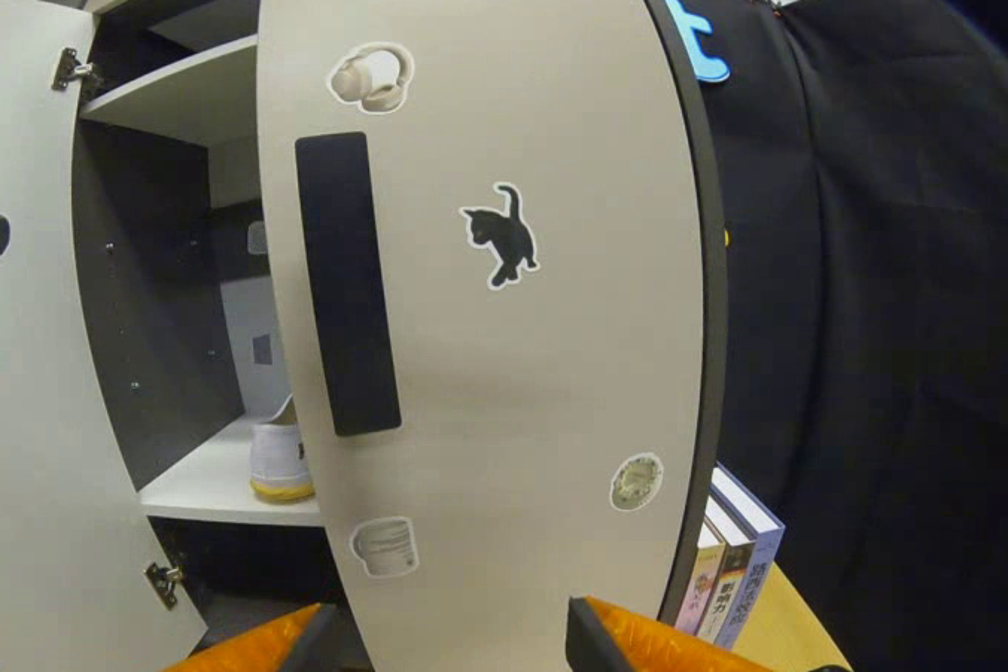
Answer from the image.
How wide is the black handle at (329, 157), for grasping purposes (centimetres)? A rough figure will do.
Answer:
Maybe 4 cm.
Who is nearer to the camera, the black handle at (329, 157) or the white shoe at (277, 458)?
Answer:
It's the black handle.
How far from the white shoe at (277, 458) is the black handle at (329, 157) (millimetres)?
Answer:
Straight line: 268 mm.
